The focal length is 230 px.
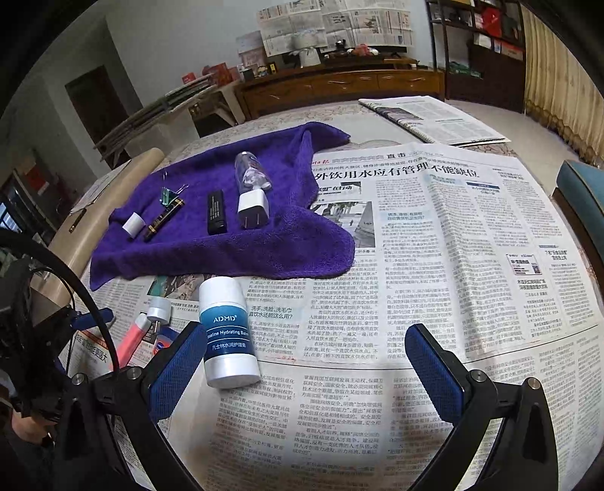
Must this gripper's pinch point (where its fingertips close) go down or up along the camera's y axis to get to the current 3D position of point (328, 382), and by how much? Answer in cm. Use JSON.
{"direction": "down", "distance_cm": 4.3}

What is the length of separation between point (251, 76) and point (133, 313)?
220.5 centimetres

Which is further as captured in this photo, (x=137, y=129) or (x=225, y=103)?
(x=225, y=103)

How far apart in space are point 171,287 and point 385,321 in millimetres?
206

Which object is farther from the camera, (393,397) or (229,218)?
(229,218)

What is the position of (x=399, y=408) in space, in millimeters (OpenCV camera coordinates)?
(56, 92, 112)

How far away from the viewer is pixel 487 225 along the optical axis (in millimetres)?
171

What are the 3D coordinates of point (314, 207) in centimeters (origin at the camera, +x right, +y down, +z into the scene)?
(0.8, -5.2, 23.6)

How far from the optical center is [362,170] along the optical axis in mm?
260

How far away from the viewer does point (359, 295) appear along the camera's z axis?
0.166 meters

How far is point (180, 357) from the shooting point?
0.079m

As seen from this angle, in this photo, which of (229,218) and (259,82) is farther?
(259,82)

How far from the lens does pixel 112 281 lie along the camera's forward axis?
251 millimetres

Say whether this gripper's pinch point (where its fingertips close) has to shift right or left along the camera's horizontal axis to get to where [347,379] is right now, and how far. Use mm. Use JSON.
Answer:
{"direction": "right", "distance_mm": 25}

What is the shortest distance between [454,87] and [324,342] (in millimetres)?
2400

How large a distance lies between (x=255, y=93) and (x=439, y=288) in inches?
86.28

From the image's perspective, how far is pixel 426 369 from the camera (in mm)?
82

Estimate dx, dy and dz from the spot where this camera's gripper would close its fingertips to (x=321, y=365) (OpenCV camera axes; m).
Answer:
(0.009, 0.034, 0.012)

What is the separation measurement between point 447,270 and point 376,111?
0.377 meters

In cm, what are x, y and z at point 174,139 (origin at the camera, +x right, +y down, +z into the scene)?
(-90.5, -81.0, 125.1)

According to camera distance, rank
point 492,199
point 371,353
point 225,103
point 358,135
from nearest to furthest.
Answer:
point 371,353 → point 492,199 → point 358,135 → point 225,103

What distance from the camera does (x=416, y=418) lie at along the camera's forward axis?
0.343 ft

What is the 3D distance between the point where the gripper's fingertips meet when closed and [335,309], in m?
0.040

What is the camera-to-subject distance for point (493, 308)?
127 mm

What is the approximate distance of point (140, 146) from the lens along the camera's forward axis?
1201 millimetres

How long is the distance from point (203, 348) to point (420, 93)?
2242 mm

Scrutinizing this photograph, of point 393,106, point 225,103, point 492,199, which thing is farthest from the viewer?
point 225,103
